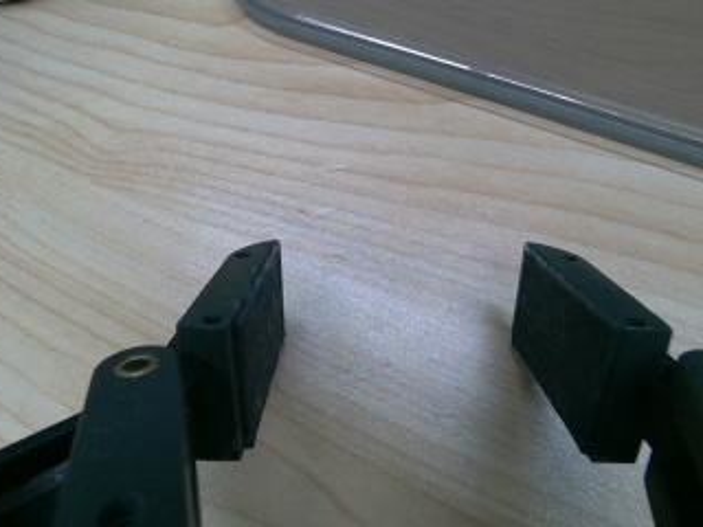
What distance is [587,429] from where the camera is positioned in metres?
0.069

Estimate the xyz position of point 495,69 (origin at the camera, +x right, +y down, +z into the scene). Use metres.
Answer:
(0.045, -0.061, 0.148)

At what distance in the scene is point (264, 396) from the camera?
0.260 ft

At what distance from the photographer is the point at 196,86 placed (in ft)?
0.487

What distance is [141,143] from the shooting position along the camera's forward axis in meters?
0.137

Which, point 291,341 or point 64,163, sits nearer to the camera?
point 291,341

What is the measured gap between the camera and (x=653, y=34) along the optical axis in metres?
0.157

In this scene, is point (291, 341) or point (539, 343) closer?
point (539, 343)

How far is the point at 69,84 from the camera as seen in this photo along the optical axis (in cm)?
15.0

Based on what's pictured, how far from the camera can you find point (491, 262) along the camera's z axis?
117 millimetres

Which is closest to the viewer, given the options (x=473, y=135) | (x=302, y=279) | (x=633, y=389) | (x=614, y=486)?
(x=633, y=389)

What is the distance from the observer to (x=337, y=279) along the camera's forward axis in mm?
115

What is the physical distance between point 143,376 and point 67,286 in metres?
0.067

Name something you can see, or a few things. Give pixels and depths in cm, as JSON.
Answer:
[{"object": "brown tray", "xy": [598, 66], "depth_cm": 14.9}]

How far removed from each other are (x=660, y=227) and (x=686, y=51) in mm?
74

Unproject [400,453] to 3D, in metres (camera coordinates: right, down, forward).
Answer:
(0.010, 0.038, 0.095)

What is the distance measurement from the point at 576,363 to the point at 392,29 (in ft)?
0.422

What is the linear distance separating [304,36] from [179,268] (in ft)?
0.299
